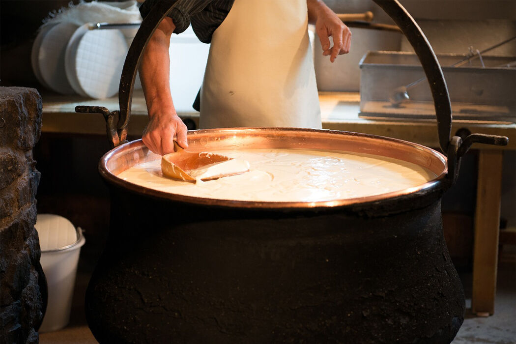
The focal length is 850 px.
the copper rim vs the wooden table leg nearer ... The copper rim.
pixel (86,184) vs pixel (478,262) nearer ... Pixel (478,262).
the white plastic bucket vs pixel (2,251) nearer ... Pixel (2,251).
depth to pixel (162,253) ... 1.77 metres.
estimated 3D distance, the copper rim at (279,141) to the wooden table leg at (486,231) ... 1.29 metres.
